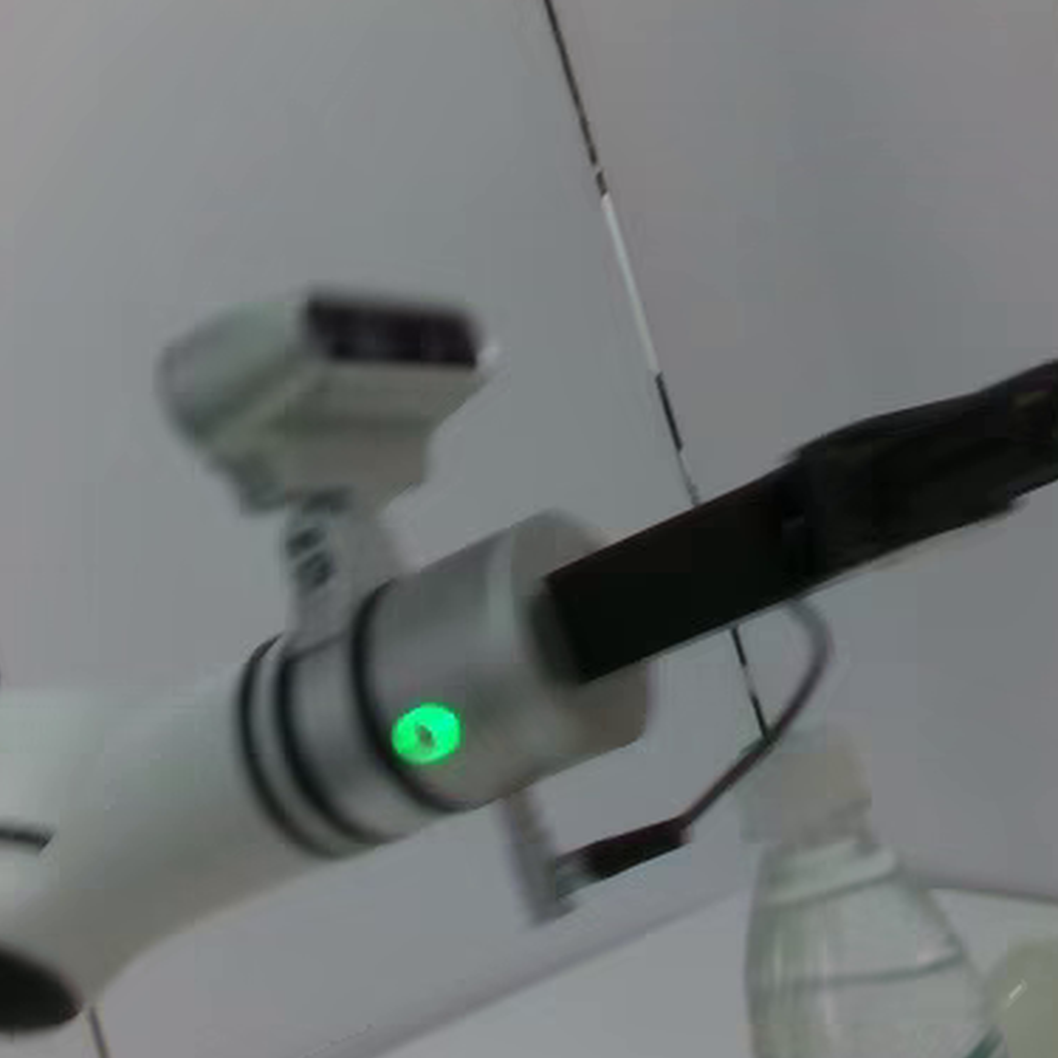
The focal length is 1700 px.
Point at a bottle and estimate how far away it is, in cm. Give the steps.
Position in the image: (859, 974)
Endpoints: (747, 979), (942, 914)
Size in the image = √((942 − 747)² + (979 − 914)²) = 206 px
True size ≈ 5.1 cm
Depth = focal length × true size / size in the image = 1700 × 5.1 / 206 = 42.1 cm
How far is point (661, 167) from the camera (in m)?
0.984
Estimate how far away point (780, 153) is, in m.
0.878
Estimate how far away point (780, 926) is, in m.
0.424
